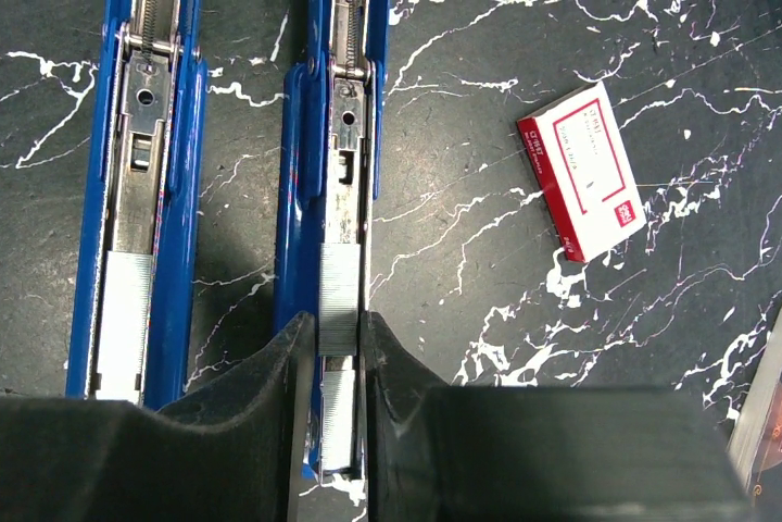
The physical length of the small white staple box at (571, 138) comes to roughly 6.9 cm.
